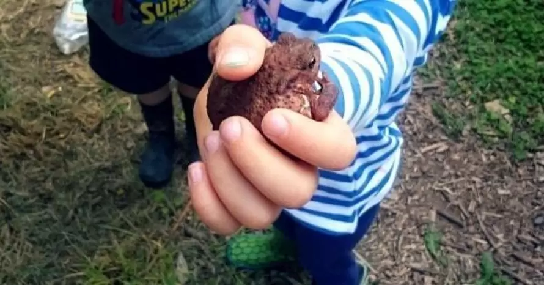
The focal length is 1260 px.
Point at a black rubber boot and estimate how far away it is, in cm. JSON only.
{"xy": [159, 145], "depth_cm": 273.7}
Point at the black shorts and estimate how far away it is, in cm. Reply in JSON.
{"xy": [145, 66], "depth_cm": 245.2}
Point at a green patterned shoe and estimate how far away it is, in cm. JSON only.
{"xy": [260, 251], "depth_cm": 256.9}
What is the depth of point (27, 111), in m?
2.947
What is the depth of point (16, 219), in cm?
270.9
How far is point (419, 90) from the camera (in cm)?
297.1
